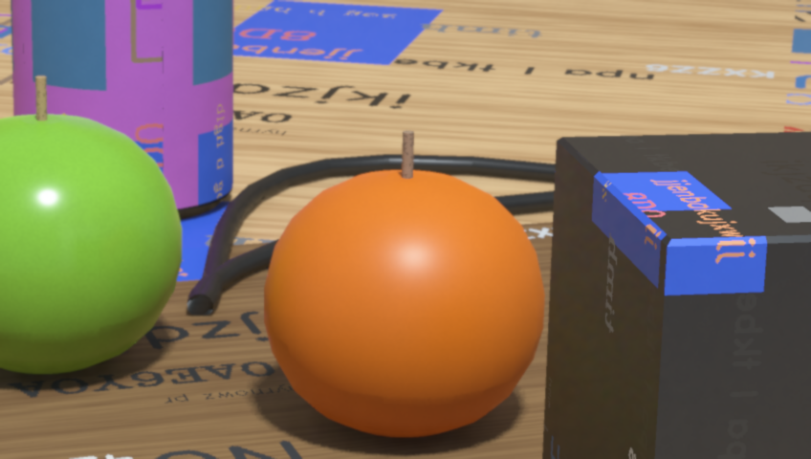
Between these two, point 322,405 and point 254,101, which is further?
point 254,101

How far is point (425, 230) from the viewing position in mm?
453

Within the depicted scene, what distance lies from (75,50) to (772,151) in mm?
316

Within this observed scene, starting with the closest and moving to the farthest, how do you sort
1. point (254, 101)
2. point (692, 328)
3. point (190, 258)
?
point (692, 328) → point (190, 258) → point (254, 101)

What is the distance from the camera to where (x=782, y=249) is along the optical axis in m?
0.30

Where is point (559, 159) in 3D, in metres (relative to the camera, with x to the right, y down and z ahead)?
(0.025, -0.011, 0.351)

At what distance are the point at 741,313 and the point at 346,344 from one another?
16.3 centimetres

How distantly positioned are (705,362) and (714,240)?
18 millimetres

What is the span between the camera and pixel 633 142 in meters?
0.35

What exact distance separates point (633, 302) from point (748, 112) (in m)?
0.50

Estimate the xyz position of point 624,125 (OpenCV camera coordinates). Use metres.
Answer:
(0.078, -0.037, 0.776)

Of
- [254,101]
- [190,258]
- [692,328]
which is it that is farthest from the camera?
[254,101]

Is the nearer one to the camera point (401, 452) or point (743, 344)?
point (743, 344)

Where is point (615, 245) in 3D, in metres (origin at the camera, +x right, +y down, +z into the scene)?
(0.031, 0.002, 0.320)

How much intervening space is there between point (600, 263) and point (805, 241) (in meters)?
0.04

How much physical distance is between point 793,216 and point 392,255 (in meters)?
0.15

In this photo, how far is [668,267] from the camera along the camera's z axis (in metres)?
0.30

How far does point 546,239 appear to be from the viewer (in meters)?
0.63

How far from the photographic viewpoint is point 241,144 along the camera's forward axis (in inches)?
28.93

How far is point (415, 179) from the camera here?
47.0 centimetres

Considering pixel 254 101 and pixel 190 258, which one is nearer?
pixel 190 258

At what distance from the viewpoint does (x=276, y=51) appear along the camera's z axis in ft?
2.92

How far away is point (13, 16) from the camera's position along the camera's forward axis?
636mm
